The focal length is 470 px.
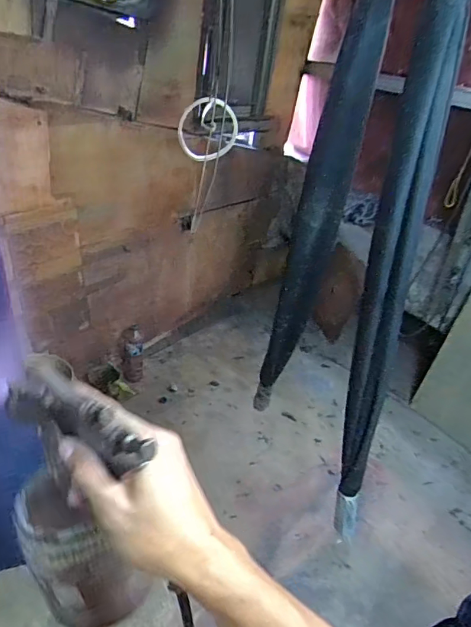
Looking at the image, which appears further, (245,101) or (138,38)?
(245,101)

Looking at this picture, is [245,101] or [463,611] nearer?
[463,611]

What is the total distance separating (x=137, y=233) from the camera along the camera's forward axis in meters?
2.332

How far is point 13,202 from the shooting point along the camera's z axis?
1.738 metres

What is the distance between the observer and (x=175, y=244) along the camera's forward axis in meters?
2.625

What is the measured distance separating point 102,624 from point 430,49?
0.964 m

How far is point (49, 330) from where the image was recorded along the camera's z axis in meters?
2.207

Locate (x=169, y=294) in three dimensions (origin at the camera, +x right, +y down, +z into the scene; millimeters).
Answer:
(-398, -114, 2853)

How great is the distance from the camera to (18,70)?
1.525m

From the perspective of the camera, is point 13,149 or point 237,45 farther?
point 237,45

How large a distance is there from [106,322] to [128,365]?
262 millimetres

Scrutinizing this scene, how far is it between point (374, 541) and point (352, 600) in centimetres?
21.1

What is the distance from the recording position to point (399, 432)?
2.319 meters

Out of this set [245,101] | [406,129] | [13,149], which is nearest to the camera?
[406,129]

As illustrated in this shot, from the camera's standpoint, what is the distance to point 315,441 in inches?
85.25

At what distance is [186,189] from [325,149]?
1.377m

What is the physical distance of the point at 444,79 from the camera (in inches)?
31.77

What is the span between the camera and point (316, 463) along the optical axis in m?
2.066

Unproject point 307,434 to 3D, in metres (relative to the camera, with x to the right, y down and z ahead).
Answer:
(0.333, 0.563, 2.213)

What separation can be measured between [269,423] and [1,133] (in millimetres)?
1692

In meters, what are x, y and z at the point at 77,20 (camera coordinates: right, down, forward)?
(-0.531, -0.988, 1.582)

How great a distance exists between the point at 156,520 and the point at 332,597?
1645 mm

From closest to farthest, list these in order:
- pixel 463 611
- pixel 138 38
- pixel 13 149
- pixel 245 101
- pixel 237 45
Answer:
1. pixel 463 611
2. pixel 13 149
3. pixel 138 38
4. pixel 237 45
5. pixel 245 101
